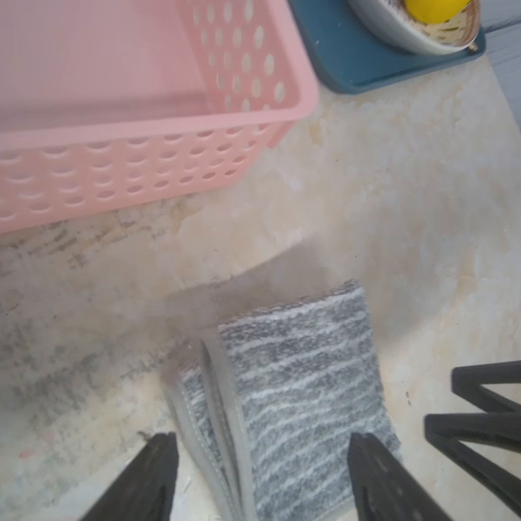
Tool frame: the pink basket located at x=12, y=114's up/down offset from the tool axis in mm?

up: 87 millimeters

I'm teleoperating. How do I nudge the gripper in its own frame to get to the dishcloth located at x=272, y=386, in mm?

right: 12 millimeters; down: 35 millimeters; forward: 51 millimeters

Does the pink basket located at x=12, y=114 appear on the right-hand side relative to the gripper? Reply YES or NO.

NO

